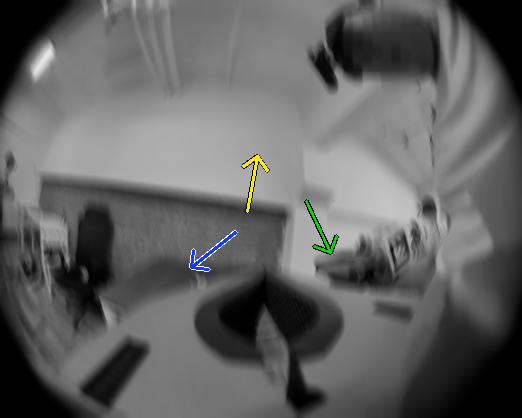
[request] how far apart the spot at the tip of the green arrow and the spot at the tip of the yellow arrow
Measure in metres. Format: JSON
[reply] {"estimate_m": 1.520}
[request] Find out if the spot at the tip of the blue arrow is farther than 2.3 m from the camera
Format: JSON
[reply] {"estimate": false}
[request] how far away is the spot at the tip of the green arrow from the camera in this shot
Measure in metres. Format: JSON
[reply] {"estimate_m": 1.476}
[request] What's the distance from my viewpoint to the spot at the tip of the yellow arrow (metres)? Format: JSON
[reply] {"estimate_m": 1.244}
